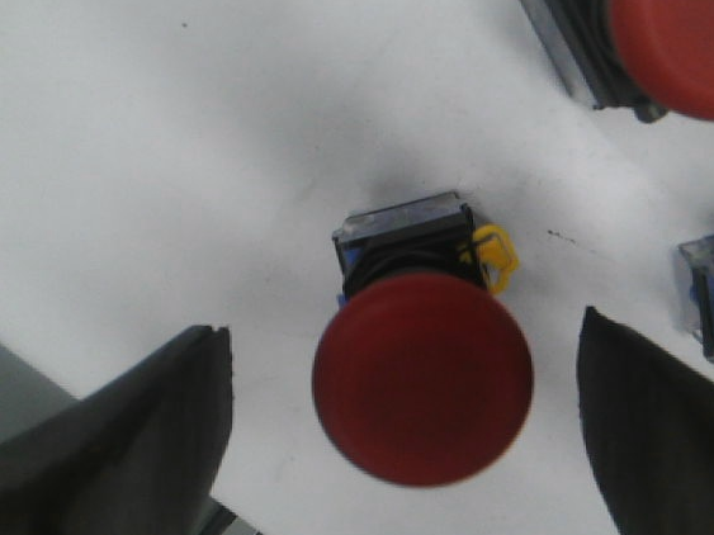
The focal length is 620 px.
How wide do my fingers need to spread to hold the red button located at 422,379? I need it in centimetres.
3.8

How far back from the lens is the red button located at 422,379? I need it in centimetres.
10.6

